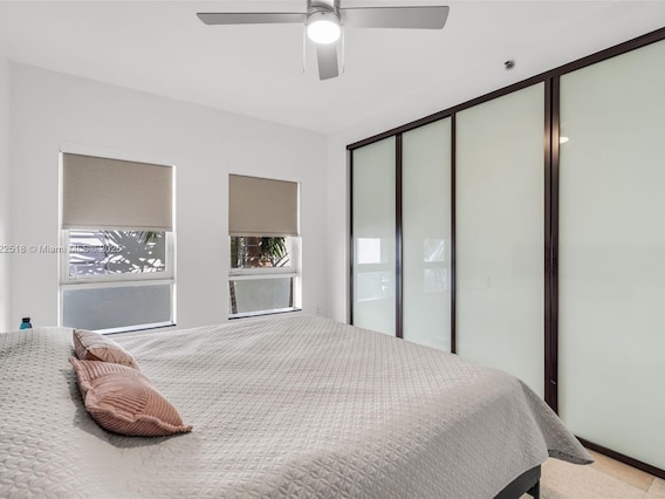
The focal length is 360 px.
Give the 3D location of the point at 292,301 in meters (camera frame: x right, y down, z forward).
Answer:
(-0.47, 0.61, 4.30)

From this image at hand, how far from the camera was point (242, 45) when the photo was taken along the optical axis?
2497 millimetres

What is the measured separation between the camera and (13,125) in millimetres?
2752

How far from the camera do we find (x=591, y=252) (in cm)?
222

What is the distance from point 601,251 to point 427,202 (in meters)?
1.46

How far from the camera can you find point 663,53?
1936 mm

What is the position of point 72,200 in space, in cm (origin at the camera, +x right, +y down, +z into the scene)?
(-209, -39, 300)

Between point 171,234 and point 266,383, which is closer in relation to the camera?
point 266,383

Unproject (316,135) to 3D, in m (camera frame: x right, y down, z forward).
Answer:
(-0.18, -1.37, 4.37)

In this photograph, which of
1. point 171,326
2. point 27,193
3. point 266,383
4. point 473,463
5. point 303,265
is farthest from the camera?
point 303,265

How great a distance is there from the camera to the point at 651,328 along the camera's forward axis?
1.98 m

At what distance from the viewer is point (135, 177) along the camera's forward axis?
10.6 ft

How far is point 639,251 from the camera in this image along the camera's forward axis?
202 cm

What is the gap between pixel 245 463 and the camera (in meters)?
0.94

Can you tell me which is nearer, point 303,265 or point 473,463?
point 473,463

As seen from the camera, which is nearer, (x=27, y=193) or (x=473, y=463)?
(x=473, y=463)

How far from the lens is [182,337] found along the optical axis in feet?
7.16

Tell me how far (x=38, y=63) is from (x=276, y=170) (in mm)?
2068

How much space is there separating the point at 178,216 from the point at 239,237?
0.69 m

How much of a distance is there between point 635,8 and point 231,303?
385cm

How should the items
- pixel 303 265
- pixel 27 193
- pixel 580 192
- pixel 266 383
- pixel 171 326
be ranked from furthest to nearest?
pixel 303 265 > pixel 171 326 > pixel 27 193 > pixel 580 192 > pixel 266 383

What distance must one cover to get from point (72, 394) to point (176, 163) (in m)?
2.64

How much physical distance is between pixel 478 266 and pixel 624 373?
114 centimetres
